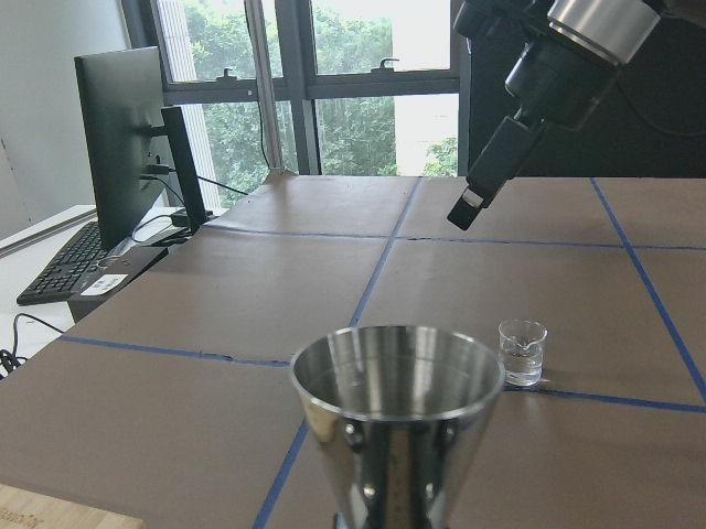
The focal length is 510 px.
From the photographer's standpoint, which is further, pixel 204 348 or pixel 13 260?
pixel 13 260

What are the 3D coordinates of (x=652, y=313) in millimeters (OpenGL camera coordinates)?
(394, -61, -674)

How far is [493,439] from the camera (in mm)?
496

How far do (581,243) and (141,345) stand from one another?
0.722m

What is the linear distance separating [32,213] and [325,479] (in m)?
2.131

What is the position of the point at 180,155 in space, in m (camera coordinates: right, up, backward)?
(-0.368, 0.237, -1.089)

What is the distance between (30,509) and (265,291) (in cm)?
42.7

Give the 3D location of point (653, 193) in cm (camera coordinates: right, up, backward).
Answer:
(63.2, 15.6, -107.9)

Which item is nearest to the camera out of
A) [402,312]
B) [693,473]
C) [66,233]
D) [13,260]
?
[693,473]

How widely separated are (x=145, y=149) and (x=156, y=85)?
16.2cm

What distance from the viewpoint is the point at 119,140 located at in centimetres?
90.8

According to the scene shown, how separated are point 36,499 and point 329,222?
0.718 metres

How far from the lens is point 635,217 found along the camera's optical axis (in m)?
0.969

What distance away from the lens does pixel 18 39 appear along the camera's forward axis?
6.579 feet

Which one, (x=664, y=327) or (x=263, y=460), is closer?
(x=263, y=460)

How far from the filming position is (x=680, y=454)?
463 mm

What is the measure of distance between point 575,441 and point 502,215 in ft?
2.013

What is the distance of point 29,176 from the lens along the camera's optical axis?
2.080 m

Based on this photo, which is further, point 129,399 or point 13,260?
point 13,260

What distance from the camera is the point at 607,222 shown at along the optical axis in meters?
0.959

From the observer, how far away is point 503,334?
56.7 centimetres

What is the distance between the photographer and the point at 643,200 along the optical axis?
105.0 cm

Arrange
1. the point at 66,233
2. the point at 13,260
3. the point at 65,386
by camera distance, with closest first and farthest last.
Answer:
the point at 65,386, the point at 13,260, the point at 66,233
